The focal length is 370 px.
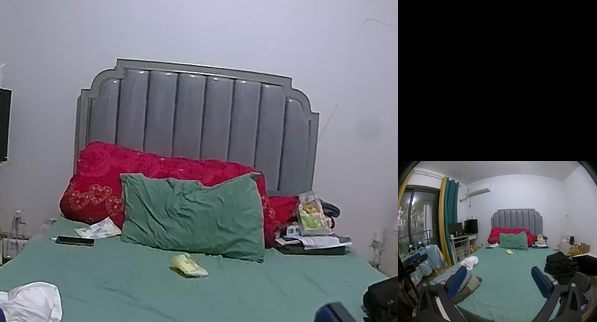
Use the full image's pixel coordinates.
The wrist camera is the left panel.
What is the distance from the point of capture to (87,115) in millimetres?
2176

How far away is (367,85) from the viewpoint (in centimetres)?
235.6

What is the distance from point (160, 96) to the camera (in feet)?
7.24

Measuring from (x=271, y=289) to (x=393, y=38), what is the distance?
7.163 ft

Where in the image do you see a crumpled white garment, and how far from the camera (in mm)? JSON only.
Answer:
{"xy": [29, 317], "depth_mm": 680}

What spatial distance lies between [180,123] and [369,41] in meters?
1.50

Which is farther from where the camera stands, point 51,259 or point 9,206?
point 9,206

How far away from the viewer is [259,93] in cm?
224.4

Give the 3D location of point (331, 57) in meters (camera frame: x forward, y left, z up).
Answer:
(2.323, -0.903, 0.713)

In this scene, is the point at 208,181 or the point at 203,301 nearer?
the point at 203,301

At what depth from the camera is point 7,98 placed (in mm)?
1966

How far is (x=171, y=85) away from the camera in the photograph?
220.7cm

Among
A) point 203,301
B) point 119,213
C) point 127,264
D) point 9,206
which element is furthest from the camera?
point 9,206

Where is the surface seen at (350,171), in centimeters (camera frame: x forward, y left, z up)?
(237.3, -104.2, -5.1)

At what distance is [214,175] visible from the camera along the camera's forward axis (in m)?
1.88

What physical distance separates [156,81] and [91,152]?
0.61 m

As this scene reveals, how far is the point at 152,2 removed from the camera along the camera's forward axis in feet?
7.26

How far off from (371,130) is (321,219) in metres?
0.98
